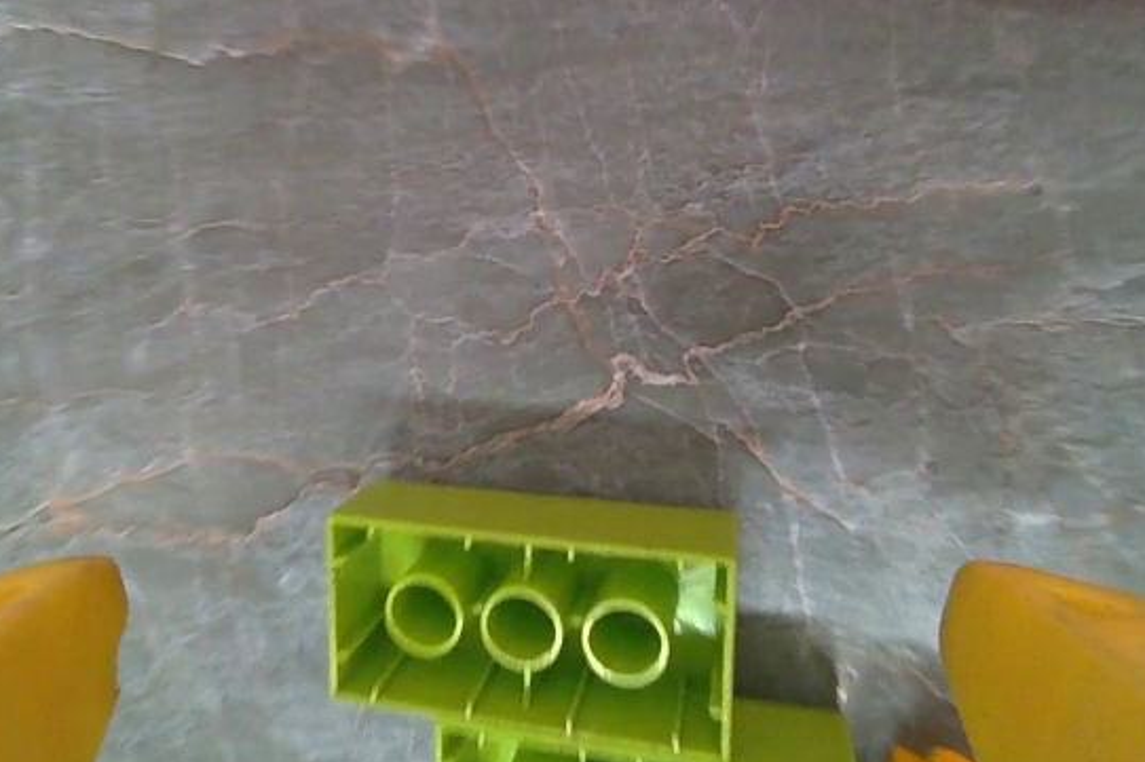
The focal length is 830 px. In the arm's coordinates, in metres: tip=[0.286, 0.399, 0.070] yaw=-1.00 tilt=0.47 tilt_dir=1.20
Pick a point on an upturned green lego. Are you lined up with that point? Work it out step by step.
Upturned green lego: at (537, 615)
Going straight down, the gripper lands at: (605, 496)
Gap right in the image ≈ -0.011 m
Gap up in the image ≈ -0.020 m
Image right, in the arm's axes = (cos(yaw), sin(yaw)) = (cos(-1.00), sin(-1.00)) = (0.540, -0.841)
Image up, in the arm's axes = (-sin(yaw), cos(yaw)) = (0.841, 0.540)
Move = gap right × image right + gap up × image up = -0.011 × (0.540, -0.841) + (-0.020) × (0.841, 0.540) = (-0.023, -0.002) m
Target = tip + move = (0.286, 0.399) + (-0.023, -0.002) = (0.263, 0.397) m
Distance to move = √((-0.023)² + (-0.002)²) = 0.023 m
Lined up (within 0.02 m)? 0.023 ≥ 0.02, so no
